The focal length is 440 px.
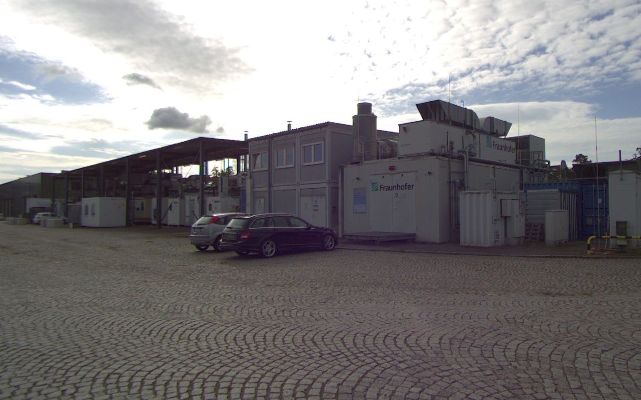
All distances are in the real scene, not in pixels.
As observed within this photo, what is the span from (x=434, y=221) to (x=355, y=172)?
4934mm

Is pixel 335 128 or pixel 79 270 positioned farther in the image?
pixel 335 128

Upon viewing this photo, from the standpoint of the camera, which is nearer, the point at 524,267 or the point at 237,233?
the point at 524,267

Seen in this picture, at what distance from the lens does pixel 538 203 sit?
18241mm

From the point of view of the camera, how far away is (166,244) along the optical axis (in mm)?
20143

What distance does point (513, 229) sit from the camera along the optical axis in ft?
54.4

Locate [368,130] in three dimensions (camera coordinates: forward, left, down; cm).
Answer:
(2136, -236, -327)

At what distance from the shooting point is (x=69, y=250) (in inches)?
702

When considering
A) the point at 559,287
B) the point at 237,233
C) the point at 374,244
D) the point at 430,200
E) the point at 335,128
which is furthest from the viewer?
the point at 335,128

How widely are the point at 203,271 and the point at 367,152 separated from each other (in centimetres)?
1181

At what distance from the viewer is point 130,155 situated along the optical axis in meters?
47.5

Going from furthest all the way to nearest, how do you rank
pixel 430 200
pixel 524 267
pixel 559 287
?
pixel 430 200
pixel 524 267
pixel 559 287

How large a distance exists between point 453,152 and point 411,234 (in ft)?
12.6

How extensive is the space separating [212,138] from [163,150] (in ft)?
25.6

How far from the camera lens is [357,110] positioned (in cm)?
2145

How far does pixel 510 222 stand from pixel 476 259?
4.77 meters

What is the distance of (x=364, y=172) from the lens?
20.6 m

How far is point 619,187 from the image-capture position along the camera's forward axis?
14.3 meters

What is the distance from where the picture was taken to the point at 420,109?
2016 centimetres

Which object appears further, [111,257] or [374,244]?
[374,244]

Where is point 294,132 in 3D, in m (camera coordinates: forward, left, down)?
(24.47, 1.44, -3.62)

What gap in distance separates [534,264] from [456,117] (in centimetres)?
988

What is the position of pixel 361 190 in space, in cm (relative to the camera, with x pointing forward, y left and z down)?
(2082, -195, -46)
